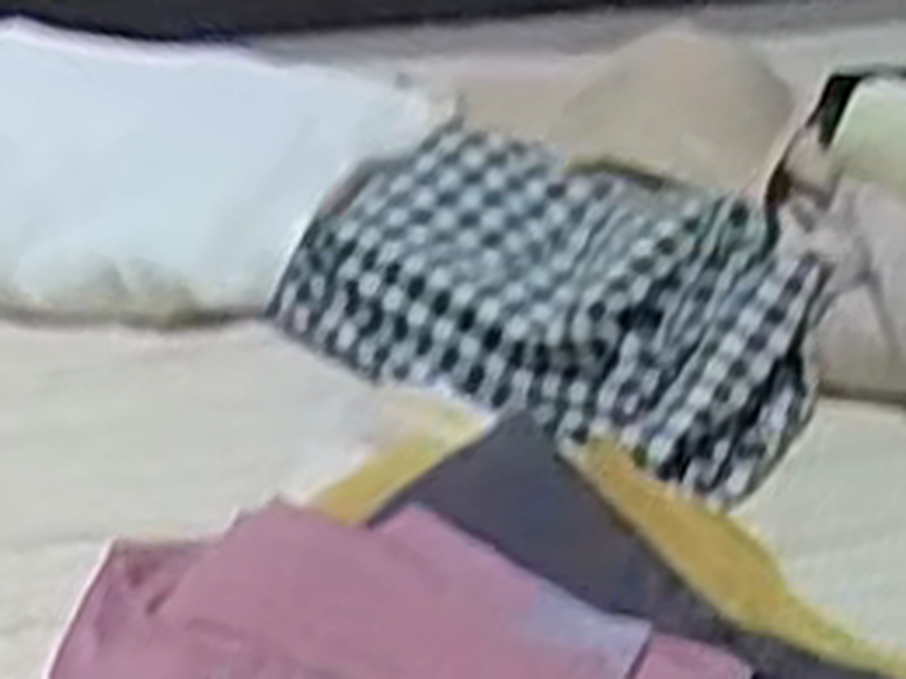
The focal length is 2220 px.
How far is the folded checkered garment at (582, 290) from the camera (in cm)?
100.3
